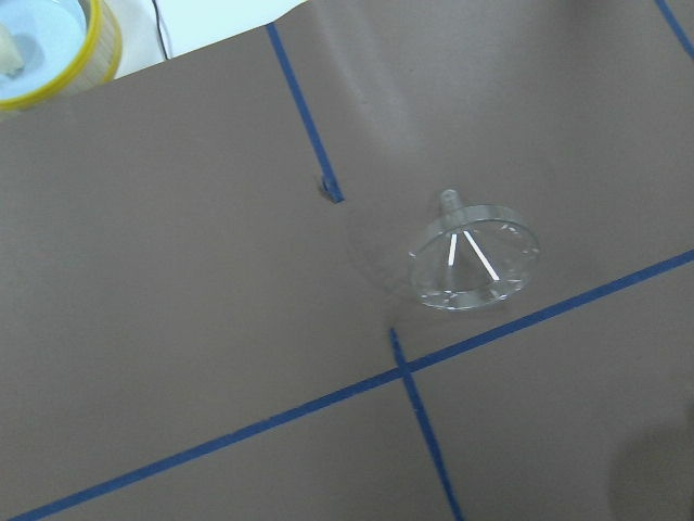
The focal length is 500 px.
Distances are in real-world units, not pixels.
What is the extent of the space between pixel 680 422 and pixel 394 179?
33.6 centimetres

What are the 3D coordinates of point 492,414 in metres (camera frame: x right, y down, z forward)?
(0.129, 0.133, 0.447)

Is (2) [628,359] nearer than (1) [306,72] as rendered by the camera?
Yes

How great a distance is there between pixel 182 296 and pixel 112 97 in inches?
8.73

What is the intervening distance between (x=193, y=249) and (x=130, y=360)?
0.12 m

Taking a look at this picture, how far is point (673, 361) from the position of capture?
45.2cm

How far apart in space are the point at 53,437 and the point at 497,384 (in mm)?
404

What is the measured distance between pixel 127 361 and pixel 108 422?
56 mm

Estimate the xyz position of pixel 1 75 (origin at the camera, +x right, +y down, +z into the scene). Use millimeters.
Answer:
(-365, -199, 529)

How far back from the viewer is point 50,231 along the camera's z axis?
19.30 inches

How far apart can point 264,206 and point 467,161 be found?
0.20 m

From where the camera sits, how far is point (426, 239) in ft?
1.57

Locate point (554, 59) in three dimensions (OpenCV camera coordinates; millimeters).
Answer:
(210, -208, 512)

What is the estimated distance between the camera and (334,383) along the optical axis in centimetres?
45.5

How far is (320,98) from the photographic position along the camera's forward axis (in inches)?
19.99

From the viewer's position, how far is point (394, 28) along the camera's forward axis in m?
0.52

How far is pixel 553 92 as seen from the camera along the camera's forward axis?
1.656 feet

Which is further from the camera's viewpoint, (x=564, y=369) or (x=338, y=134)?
(x=338, y=134)

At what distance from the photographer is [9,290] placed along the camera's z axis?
0.48 meters

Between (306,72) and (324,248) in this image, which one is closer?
(324,248)

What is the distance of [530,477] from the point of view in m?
0.44
